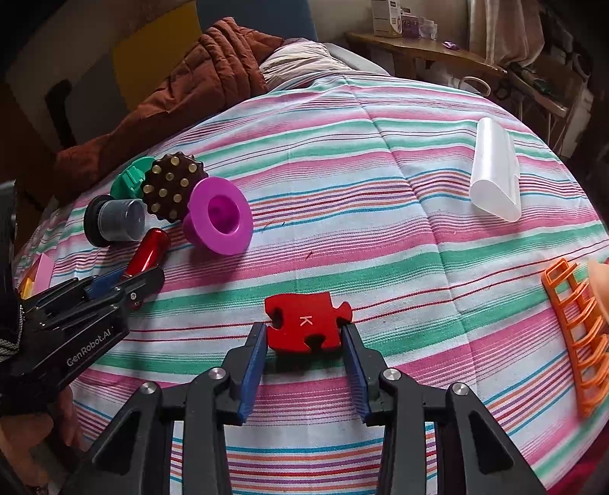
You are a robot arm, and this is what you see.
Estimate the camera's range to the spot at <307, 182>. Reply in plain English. Along the camera's viewing axis, the spot at <307, 182> is 7.7 in out.
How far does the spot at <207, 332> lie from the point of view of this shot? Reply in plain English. The photo places the spot at <207, 332> at a depth of 5.4 in.
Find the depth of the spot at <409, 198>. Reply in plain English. The depth of the spot at <409, 198> is 6.7 in.
